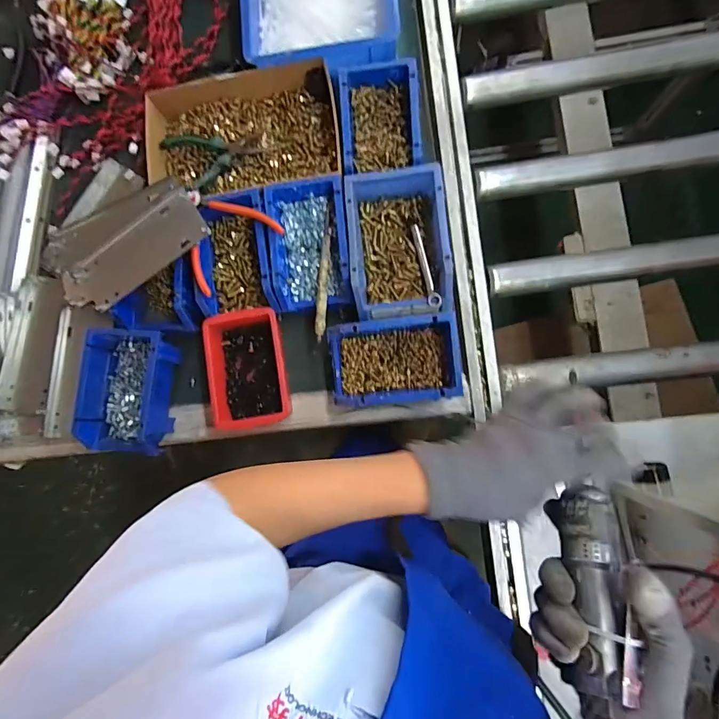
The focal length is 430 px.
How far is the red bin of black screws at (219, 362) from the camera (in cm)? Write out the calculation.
Endpoints: (236, 311), (255, 429)
Real size: about 16.1 cm
Apparent size = sqrt((255 - 236)^2 + (429 - 311)^2) = 120 px
Distance = focal length * real size / apparent size = 430 * 16.1 / 120 = 57.7 cm
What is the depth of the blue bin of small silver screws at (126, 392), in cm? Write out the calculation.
Endpoints: (125, 329), (125, 451)
Real size: about 16.1 cm
Apparent size = 451 - 329 = 122 px
Distance = focal length * real size / apparent size = 430 * 16.1 / 122 = 56.7 cm
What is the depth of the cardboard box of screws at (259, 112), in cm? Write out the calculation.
Endpoints: (145, 146), (335, 114)
Real size: about 27.3 cm
Apparent size = sqrt((335 - 145)^2 + (146 - 114)^2) = 193 px
Distance = focal length * real size / apparent size = 430 * 27.3 / 193 = 60.8 cm
